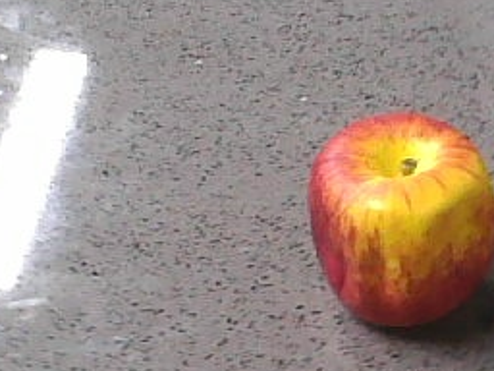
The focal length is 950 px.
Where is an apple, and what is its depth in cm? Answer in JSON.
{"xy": [402, 184], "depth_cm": 33.0}
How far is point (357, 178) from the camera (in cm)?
33.5
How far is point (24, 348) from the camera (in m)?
0.361
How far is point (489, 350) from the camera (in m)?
0.364
